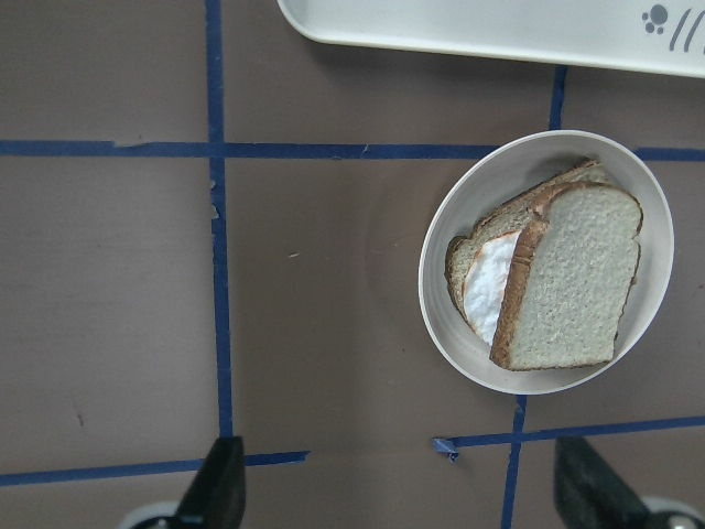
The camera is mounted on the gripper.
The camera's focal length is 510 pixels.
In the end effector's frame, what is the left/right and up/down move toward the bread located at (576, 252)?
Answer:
Right 14.0cm, then up 4.4cm.
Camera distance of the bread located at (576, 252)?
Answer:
35.6cm.
